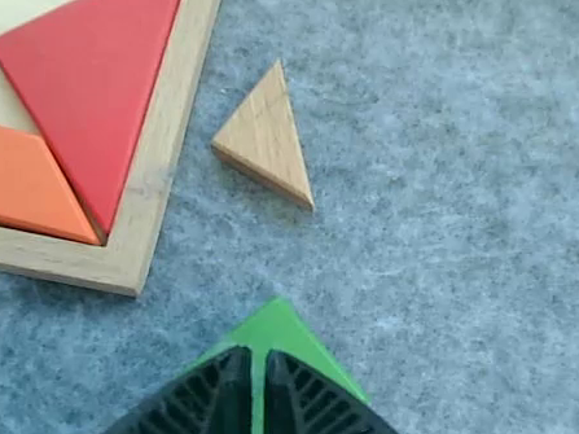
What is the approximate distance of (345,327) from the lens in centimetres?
15.2

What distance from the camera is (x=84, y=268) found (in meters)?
0.14

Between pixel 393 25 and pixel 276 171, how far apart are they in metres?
0.07

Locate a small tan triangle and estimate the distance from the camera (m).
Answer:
[267,137], 0.162 m

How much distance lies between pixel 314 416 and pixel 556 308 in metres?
0.09

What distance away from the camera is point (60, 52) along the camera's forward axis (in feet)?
0.54

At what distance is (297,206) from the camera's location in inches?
6.46

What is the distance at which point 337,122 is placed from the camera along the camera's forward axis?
0.573 feet

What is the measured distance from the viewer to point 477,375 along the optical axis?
0.492 feet

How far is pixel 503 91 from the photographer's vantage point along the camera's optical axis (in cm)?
18.2

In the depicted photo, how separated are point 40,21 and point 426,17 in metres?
0.12

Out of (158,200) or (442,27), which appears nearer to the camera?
(158,200)

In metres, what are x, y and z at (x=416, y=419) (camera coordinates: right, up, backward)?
(0.032, -0.051, -0.145)

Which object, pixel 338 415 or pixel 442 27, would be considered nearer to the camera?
pixel 338 415

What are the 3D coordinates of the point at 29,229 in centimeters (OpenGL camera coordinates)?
(-6.6, -0.3, -14.9)

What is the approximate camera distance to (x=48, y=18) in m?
0.17

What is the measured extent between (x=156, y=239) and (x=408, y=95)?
0.285ft

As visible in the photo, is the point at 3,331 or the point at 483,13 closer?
the point at 3,331
